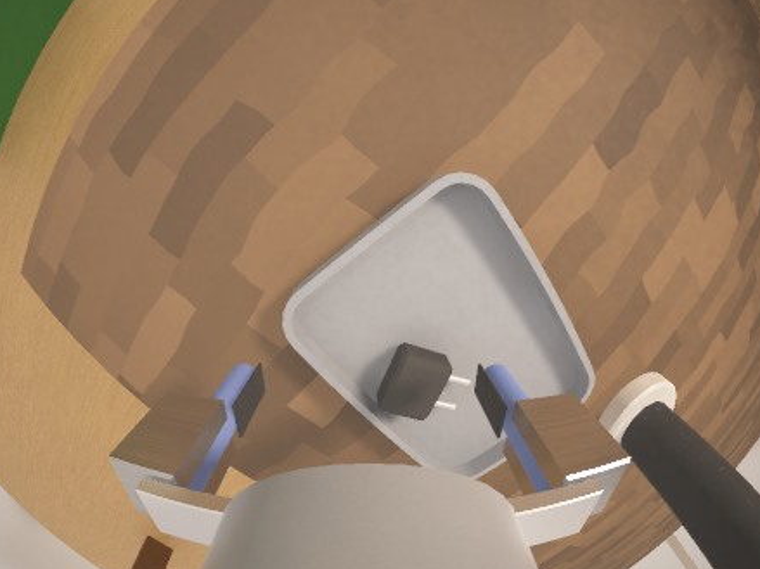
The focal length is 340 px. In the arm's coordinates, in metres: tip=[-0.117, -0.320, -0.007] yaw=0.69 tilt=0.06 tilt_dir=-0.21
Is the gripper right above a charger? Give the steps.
Charger: pixel (416, 383)
Spot straight below the gripper: (366, 335)
Offset right in the image: about 0.025 m
Offset up in the image: about -0.020 m
Image right, in the arm's axes = (cos(yaw), sin(yaw)) = (cos(0.69), sin(0.69)) = (0.771, 0.637)
Image up, in the arm's axes = (-sin(yaw), cos(yaw)) = (-0.637, 0.771)
Move = offset right * image right + offset up * image up = 0.025 * (0.771, 0.637) + (-0.020) * (-0.637, 0.771) = (0.032, 0.001) m
Target = tip + move = (-0.117, -0.320) + (0.032, 0.001) = (-0.085, -0.319) m
Distance to move = sqrt(0.032^2 + 0.001^2) = 0.032 m
Lined up (within 0.02 m)? 0.032 >= 0.02, so no
